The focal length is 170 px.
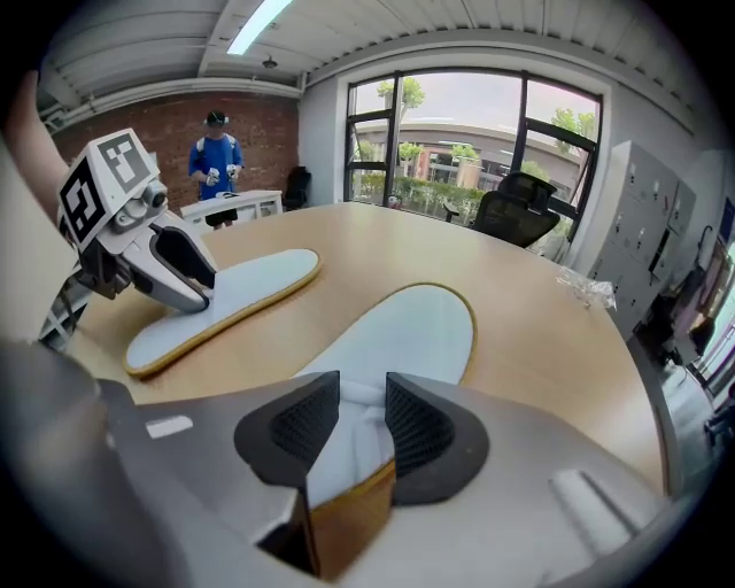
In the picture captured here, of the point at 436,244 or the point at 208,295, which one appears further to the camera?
the point at 436,244

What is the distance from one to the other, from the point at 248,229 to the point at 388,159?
8.366ft

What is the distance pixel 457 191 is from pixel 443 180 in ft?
0.775

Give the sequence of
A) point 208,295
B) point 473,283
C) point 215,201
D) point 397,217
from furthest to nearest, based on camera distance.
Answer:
point 215,201
point 397,217
point 473,283
point 208,295

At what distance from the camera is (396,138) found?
6.459 ft

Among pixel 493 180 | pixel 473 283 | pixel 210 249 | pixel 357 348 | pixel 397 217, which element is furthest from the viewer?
pixel 493 180

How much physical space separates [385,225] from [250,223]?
38.8cm

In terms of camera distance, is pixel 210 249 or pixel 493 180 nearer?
pixel 210 249

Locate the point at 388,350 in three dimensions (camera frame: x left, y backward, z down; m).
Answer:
(-0.017, -0.124, 0.047)

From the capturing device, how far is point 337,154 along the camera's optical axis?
242.5 centimetres

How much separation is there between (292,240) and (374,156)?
2.838m

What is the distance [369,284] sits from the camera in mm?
208

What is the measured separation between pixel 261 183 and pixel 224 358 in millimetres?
3649

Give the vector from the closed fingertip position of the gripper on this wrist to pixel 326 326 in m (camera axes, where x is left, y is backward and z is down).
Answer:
(0.027, -0.043, -0.018)

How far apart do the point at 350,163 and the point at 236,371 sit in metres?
3.326

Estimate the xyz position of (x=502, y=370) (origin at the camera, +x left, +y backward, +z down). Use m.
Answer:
(-0.115, -0.113, 0.069)

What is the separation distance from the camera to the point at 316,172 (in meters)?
2.795

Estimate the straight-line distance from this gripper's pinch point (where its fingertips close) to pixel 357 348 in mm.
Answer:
19

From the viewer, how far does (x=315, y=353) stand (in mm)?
128

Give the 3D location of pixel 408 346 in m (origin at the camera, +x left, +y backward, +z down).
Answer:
(-0.033, -0.126, 0.045)

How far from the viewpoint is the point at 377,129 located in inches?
81.40

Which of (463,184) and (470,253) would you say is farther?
(463,184)

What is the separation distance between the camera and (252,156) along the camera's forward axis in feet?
7.250

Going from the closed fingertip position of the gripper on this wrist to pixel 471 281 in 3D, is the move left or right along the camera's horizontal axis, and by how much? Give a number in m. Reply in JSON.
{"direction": "right", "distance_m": 0.162}

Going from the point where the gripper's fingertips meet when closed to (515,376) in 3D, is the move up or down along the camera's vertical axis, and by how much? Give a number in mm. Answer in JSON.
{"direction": "down", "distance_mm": 21}

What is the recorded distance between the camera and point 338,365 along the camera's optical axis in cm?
11.5

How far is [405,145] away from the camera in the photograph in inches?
79.65
